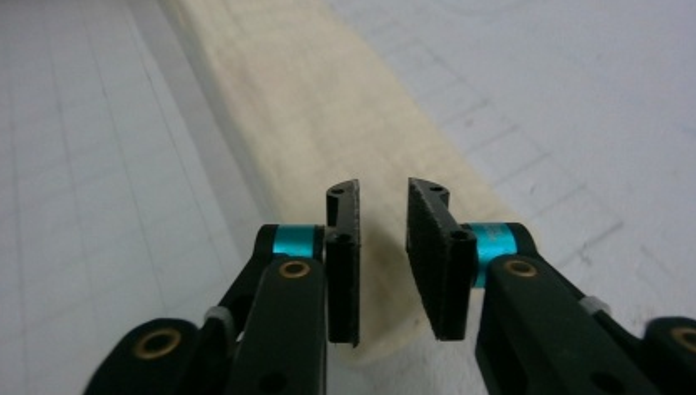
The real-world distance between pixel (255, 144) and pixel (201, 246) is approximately 53mm.
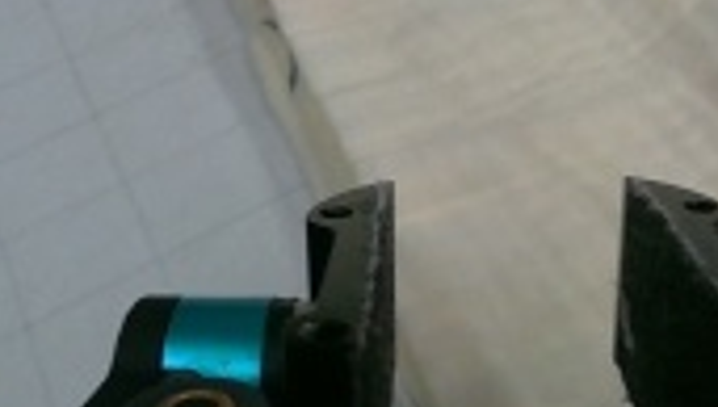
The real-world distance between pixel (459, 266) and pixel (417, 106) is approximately 36mm.
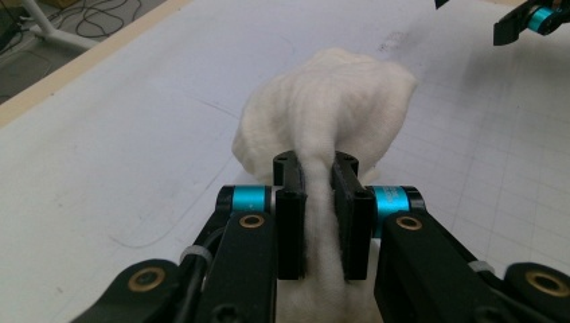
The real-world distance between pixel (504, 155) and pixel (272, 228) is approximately 254mm.
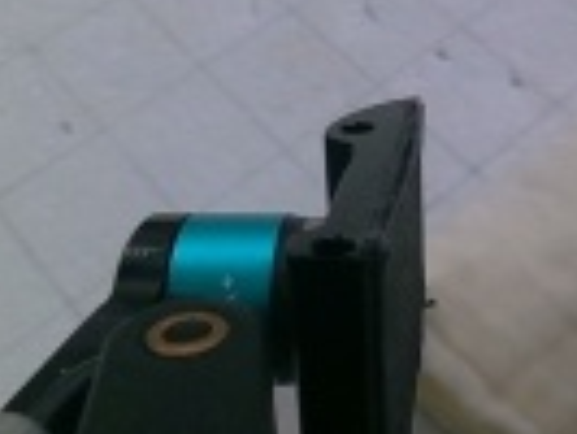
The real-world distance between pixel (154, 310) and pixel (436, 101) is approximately 94mm.
